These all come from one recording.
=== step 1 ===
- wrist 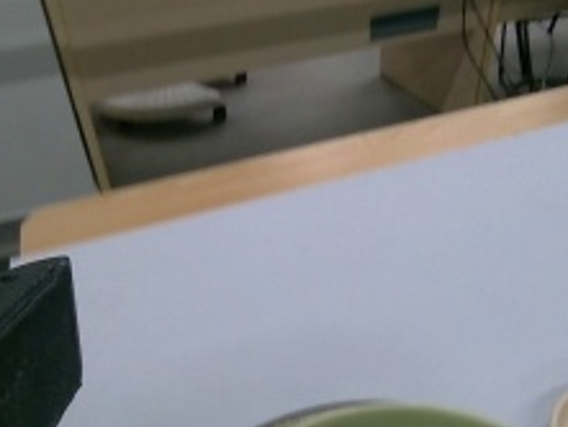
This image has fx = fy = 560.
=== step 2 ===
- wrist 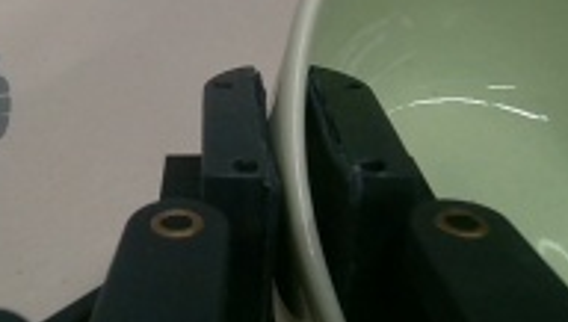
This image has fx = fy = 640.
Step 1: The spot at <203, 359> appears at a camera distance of 0.29 m.
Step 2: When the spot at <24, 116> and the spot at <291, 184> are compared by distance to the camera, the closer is the spot at <291, 184>.
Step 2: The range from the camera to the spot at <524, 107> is 0.16 m.
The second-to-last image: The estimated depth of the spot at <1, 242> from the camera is 1.36 m.
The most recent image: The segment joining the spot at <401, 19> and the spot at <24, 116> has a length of 0.08 m.
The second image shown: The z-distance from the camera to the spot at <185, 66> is 0.15 m.
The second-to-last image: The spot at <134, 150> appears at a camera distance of 1.76 m.
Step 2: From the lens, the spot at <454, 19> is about 0.14 m away.
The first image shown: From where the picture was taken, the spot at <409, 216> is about 0.38 m away.
